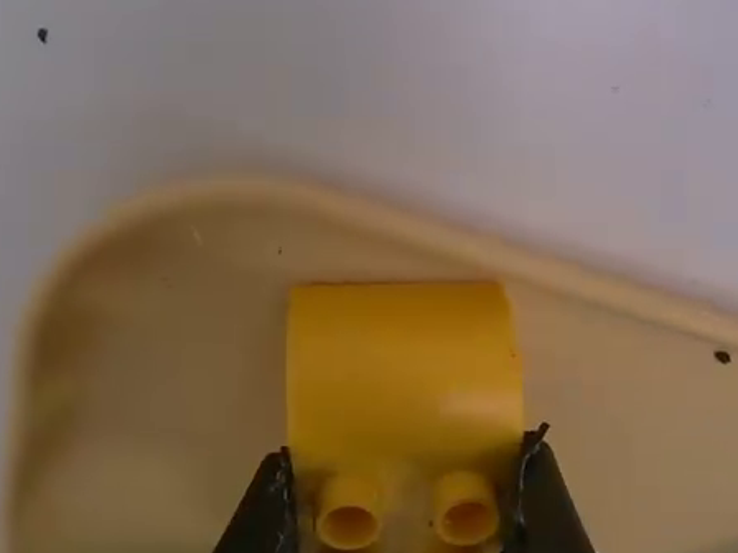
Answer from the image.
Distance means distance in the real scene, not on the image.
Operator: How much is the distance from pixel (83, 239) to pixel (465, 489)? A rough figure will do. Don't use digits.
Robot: Seven centimetres.
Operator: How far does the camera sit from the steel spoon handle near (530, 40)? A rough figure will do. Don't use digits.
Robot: Can't see any steel spoon handle.
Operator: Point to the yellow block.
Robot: (406, 364)
